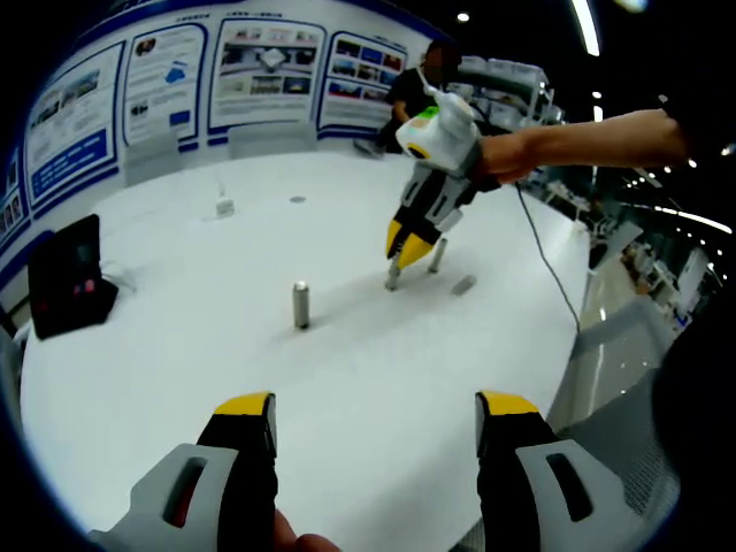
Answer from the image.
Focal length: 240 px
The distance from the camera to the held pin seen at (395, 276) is 31.2 centimeters.
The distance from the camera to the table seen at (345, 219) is 47.4 centimeters.
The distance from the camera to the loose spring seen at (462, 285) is 35.1 centimeters.
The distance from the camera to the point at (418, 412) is 19.7 centimeters.
